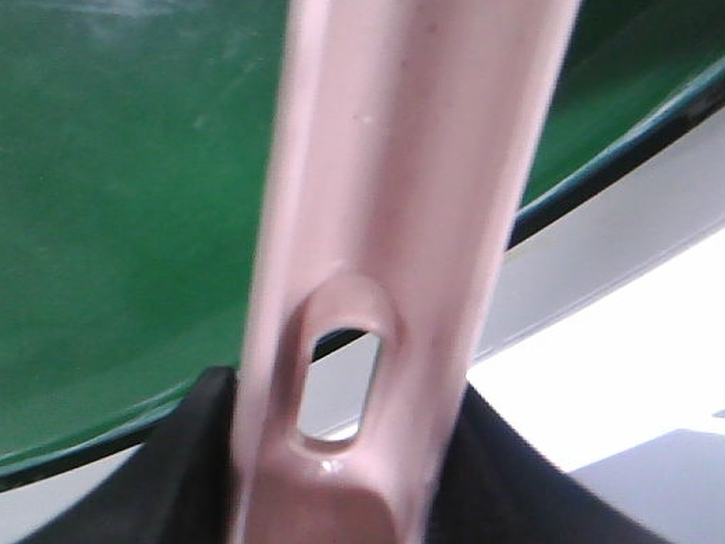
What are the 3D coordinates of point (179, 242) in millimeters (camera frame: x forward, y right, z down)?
(203, -55, -9)

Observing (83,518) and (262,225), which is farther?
(262,225)

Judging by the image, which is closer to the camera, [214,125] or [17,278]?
[214,125]

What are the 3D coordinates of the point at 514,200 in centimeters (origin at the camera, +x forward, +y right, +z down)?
(10.0, 2.2, -1.0)

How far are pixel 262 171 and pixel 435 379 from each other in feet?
0.34

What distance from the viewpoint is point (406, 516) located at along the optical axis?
7.4cm

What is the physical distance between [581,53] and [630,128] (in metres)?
0.03

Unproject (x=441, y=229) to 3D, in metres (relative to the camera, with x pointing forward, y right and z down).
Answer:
(0.104, 0.012, -0.006)

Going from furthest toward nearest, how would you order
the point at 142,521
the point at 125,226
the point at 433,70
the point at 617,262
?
the point at 125,226
the point at 617,262
the point at 433,70
the point at 142,521

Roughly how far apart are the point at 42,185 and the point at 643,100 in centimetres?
16.2

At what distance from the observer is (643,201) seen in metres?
0.16

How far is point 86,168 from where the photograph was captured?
0.18 m

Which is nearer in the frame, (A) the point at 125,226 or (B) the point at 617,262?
(B) the point at 617,262

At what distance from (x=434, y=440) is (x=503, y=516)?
2.0 cm

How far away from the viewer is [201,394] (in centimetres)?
10.2

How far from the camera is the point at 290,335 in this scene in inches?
4.25

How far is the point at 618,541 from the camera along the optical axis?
0.227ft

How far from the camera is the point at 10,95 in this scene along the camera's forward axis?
16.9cm

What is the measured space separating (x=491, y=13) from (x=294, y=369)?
0.06m

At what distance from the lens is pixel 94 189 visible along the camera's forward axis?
190 mm

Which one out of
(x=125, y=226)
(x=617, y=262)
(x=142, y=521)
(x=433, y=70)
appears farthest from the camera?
(x=125, y=226)

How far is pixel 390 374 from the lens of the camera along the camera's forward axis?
10.7cm
